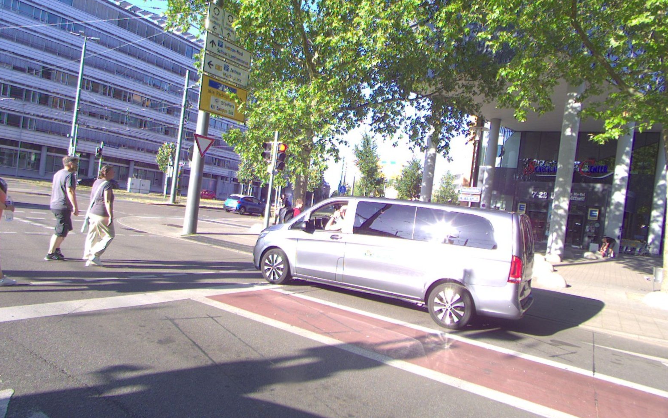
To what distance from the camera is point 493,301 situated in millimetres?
6149

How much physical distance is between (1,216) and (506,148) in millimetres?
40986

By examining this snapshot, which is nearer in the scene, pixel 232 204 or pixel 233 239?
pixel 233 239

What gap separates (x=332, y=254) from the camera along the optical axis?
7.53 meters

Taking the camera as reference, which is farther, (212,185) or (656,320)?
(212,185)

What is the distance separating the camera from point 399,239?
698cm

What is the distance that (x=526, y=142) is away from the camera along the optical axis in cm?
3839

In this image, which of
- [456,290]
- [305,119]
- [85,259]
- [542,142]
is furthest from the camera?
[542,142]

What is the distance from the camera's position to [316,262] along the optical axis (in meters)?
7.74

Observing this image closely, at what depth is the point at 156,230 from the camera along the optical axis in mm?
15115

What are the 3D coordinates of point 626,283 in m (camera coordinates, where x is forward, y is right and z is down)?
(16.11, 11.05, 2.71)

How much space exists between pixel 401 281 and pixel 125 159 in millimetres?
64917

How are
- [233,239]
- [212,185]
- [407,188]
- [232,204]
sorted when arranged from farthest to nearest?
1. [212,185]
2. [407,188]
3. [232,204]
4. [233,239]

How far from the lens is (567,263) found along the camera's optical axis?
2143 cm

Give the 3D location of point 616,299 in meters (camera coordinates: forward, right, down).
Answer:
(11.23, 7.43, 2.28)

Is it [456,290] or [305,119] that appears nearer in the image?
[456,290]

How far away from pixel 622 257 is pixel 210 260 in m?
28.3

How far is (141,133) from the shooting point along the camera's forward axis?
64.3 metres

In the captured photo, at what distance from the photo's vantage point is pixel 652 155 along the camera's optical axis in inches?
1450

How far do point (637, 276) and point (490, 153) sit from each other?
17627 mm

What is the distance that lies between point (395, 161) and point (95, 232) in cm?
4377

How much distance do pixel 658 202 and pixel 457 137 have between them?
67.6 feet

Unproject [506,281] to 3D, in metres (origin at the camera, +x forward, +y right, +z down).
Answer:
(6.10, 2.47, 1.00)
